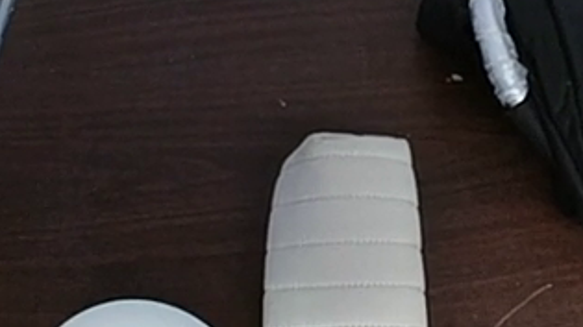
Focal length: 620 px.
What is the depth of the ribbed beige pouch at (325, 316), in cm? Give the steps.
Actual span ≈ 8.6 cm
Endpoints: (263, 316), (428, 316)
Span in the image = 428 − 263 = 165 px
Distance = focal length × actual span / span in the image = 620 × 8.6 / 165 = 32.3 cm
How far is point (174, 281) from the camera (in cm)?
35.0
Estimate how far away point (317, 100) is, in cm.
43.5
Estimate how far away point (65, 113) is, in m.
0.42
